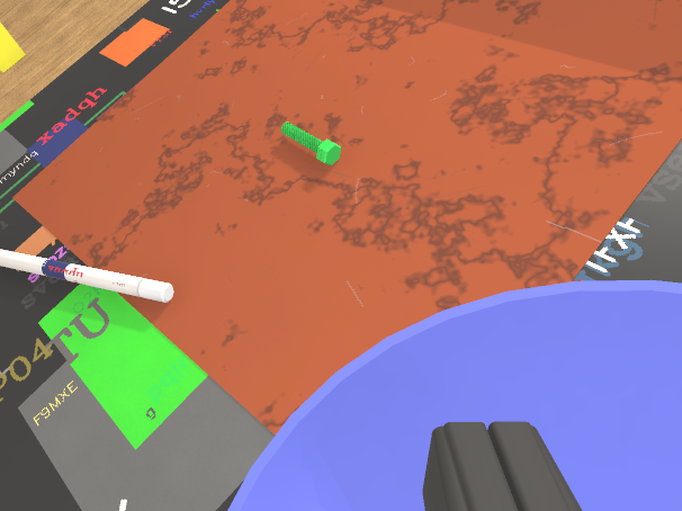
Side of the pen with respect to the end effector: left or right?

left

If the hand keeps moving straight where it points, how far until the fingertips are level with the pen, in centimeters? Round it.

approximately 14 centimeters

right of the claw: the bolt?

no

Left or right of the gripper: the point at column 558, row 107?

right

How far ahead of the fingertips is the bolt, measured along the gripper's pointing direction, in centimeters? Round it.

approximately 17 centimeters

